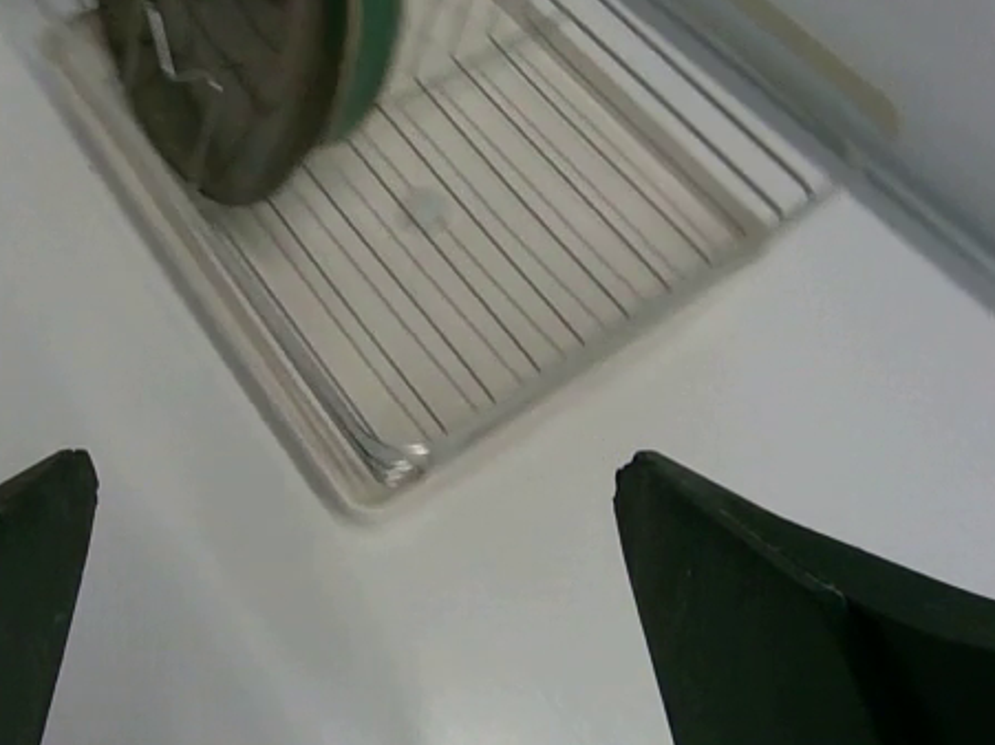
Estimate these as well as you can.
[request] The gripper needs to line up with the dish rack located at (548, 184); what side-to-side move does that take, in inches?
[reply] right by 4.6 inches
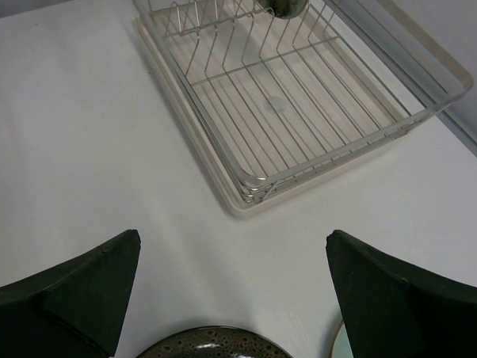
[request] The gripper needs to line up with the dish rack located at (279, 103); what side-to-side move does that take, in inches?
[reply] right by 2.7 inches
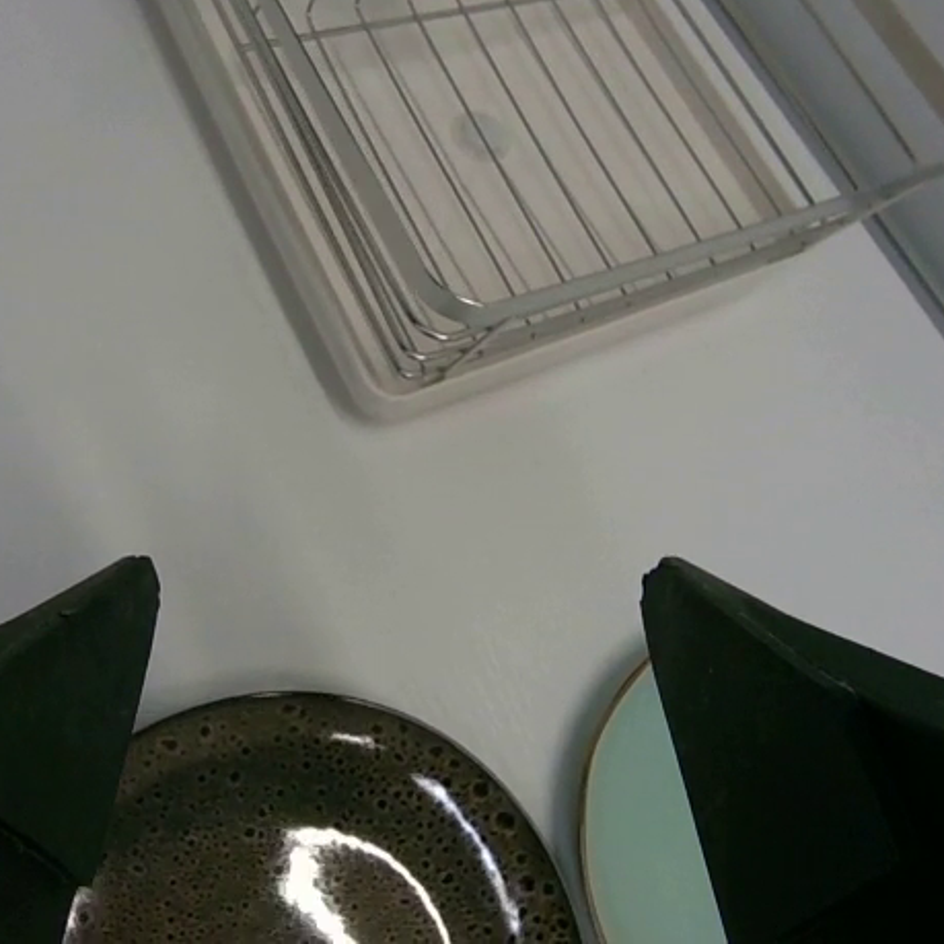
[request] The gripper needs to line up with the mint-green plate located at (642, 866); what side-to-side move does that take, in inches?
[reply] right by 4.0 inches
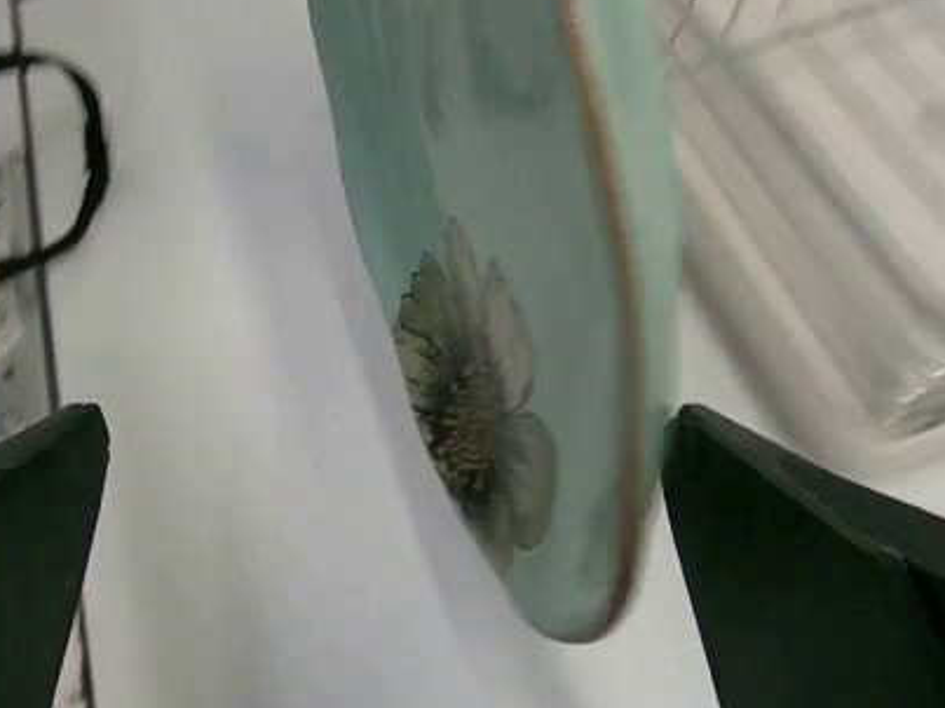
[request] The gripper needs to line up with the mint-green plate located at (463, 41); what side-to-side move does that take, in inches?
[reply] right by 0.6 inches
